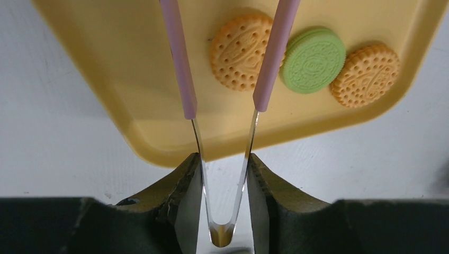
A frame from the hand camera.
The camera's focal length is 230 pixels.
Q: How far are you from the green macaron at (315, 54)? Measure from the fingertips.
A: 9 centimetres.
Q: Along the line the hand is pointing, how far ahead of the fingertips does the tray at (109, 31) lie?
A: 4 centimetres.
Q: Would you say the tray at (109, 31) is left or right of the gripper?
A: Left.
